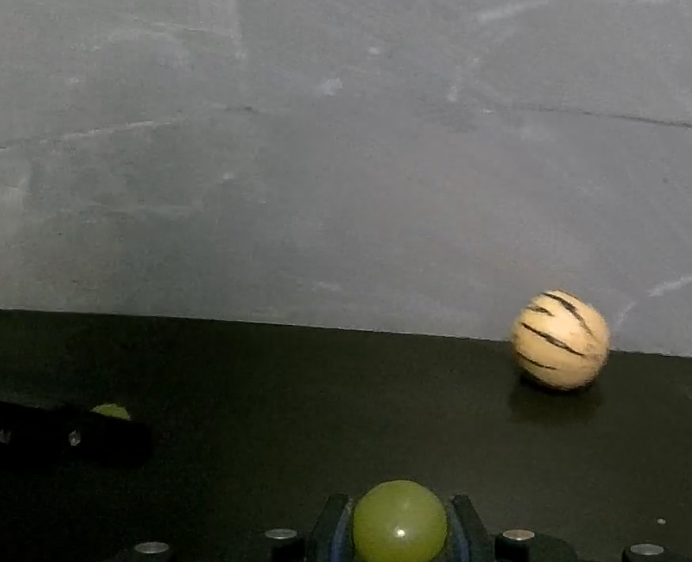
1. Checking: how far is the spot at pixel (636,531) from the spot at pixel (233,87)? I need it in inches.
Estimated: 12.0 inches.
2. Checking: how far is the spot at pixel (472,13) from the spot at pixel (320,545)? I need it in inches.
Estimated: 9.8 inches.
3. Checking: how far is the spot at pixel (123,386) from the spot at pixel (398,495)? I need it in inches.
Estimated: 10.2 inches.
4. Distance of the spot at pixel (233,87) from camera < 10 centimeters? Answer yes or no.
no
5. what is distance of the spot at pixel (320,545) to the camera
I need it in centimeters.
10.6 centimeters or so.
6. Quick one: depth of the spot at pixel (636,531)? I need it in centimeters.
Looks like 22.5 centimeters.
